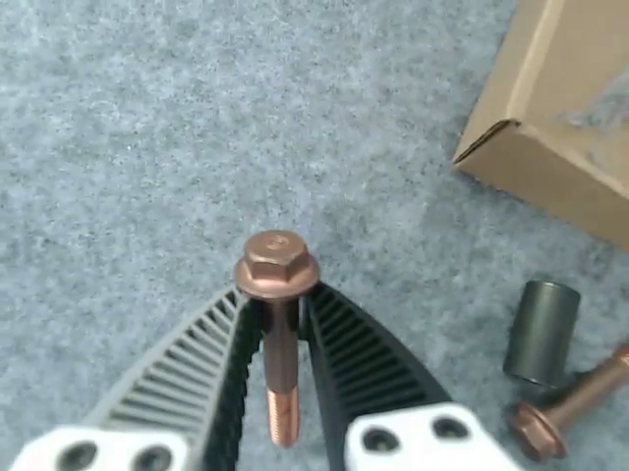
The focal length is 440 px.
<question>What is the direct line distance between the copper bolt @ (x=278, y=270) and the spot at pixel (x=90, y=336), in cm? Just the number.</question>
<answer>10</answer>
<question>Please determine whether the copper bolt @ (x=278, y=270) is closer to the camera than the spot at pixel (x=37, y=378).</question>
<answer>Yes</answer>
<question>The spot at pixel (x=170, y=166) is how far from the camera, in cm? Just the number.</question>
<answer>18</answer>
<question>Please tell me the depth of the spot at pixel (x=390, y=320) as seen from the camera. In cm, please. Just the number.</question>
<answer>17</answer>
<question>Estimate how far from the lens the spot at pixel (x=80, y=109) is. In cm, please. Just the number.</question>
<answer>18</answer>
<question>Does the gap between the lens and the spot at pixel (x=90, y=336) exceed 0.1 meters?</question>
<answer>Yes</answer>
